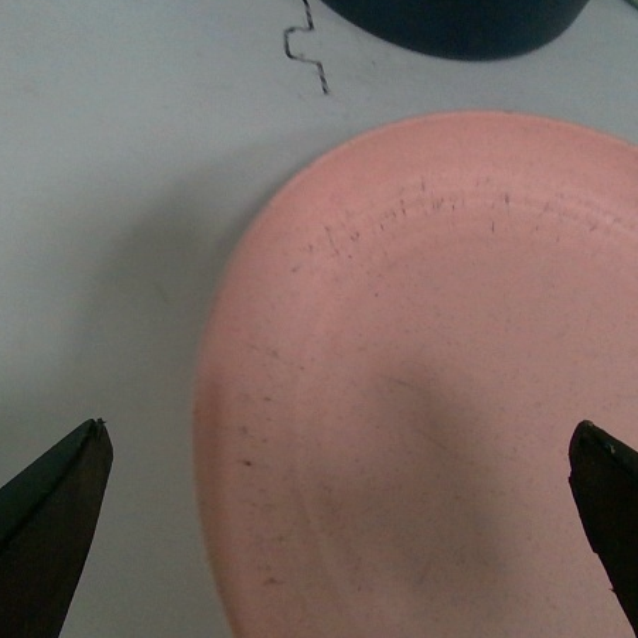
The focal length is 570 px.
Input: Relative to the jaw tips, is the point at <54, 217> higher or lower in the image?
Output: higher
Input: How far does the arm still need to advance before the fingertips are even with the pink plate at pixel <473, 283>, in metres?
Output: 0.097
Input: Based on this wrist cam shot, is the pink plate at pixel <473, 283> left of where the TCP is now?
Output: no
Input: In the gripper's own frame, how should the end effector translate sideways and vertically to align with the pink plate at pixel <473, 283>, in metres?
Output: 0.060 to the right, 0.022 down
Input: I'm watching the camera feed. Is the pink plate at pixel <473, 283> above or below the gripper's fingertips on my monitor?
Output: above
